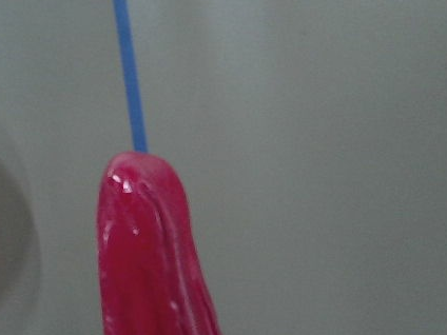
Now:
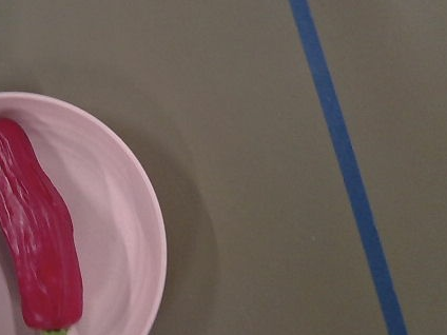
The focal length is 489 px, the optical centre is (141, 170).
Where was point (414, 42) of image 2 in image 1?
[200, 116]
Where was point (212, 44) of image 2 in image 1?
[43, 88]
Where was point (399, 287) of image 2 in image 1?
hidden
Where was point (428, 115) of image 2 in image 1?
[199, 179]
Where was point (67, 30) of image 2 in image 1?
out of view
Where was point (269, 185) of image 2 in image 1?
[69, 214]
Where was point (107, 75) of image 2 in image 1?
out of view
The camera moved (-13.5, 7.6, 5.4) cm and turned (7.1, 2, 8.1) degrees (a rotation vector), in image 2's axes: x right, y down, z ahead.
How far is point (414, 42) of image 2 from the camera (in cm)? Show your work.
Match in image 1: (200, 116)
Lens distortion: small
With the camera's turn undone = (200, 116) rotated by (-7.1, -2, -8.1) degrees = (179, 170)
Shift in x = 179 - 414 = -235 px
Pixels from centre = 179 - 141 = 38 px
Depth = (focal length * move right - pixels from centre * move ahead) / shift = (489 * (-13.5) - 38 * 5.4) / (-235) = (-6601.5 - 205.2) / (-235) = -6806.7 / (-235) = 29.0 cm
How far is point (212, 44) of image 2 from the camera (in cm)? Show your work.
Match in image 1: (43, 88)
Lens distortion: small
With the camera's turn undone = (43, 88) rotated by (-7.1, -2, -8.1) degrees = (20, 164)
Shift in x = 20 - 212 = -192 px
Pixels from centre = 20 - 141 = -121 px
Depth = (focal length * move right - pixels from centre * move ahead) / shift = (489 * (-13.5) - (-121) * 5.4) / (-192) = (-6601.5 - (-653.4)) / (-192) = -5948.1 / (-192) = 31.0 cm
